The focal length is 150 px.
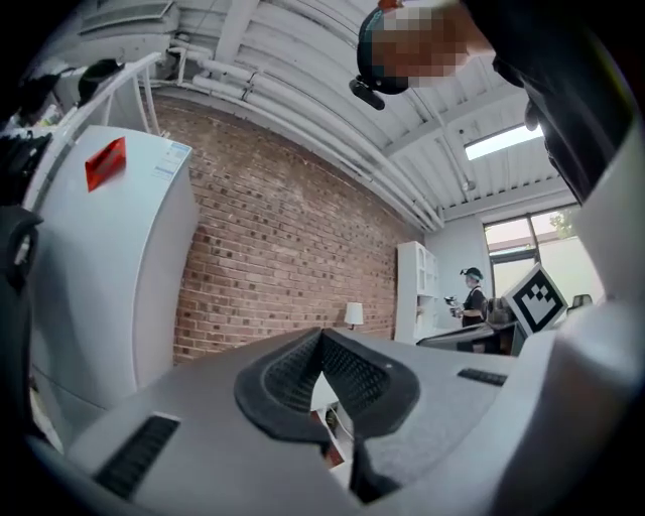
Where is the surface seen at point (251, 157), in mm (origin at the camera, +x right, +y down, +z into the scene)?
(-557, -786, 1014)

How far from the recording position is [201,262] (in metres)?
0.775

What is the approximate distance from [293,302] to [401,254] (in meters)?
1.519

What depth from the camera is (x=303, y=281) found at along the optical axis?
1158 millimetres

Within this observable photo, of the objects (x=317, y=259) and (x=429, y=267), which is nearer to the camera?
(x=317, y=259)

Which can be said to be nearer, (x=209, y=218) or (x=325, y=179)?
(x=209, y=218)

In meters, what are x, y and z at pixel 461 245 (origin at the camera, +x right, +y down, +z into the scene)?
(2.510, -0.213, 2.188)

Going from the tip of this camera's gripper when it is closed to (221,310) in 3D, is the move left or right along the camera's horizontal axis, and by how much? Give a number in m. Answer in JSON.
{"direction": "left", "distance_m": 0.626}

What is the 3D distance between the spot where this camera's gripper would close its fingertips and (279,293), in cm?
100.0

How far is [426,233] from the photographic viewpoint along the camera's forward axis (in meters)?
2.745

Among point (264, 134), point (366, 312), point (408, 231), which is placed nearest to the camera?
point (264, 134)

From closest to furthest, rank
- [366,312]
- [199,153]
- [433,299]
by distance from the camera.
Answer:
1. [199,153]
2. [366,312]
3. [433,299]

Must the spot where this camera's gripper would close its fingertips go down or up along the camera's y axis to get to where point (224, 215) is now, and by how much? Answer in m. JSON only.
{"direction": "up", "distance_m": 0.329}

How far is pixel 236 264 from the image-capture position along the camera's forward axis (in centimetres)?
89.7

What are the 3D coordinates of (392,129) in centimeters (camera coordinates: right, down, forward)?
(77.4, -140.8, 129.6)

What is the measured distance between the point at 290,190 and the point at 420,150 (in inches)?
66.00

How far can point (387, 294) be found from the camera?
1.770 meters

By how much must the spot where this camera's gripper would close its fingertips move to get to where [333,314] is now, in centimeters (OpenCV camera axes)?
(8.7, 45.0, 116.2)

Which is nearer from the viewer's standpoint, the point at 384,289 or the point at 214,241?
the point at 214,241

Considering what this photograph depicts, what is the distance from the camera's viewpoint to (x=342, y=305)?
1340 millimetres

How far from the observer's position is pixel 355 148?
5.004 ft

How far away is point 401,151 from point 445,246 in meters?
2.026

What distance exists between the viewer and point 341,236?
1440mm

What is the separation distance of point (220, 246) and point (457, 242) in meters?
3.426

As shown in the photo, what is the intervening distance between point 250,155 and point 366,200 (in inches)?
53.26

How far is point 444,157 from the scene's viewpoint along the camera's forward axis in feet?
4.718

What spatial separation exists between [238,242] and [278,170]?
686 mm
